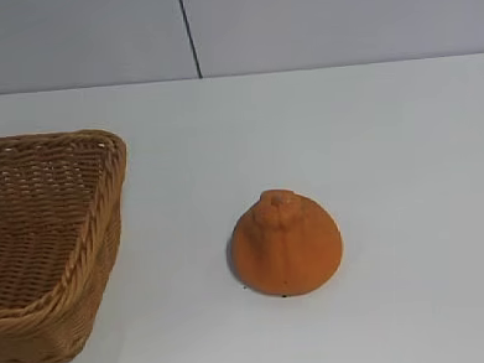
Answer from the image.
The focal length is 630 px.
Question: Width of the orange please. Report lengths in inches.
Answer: About 3.7 inches.

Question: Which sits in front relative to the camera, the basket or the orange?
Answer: The orange.

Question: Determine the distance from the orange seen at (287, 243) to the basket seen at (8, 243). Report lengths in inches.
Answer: About 10.5 inches.

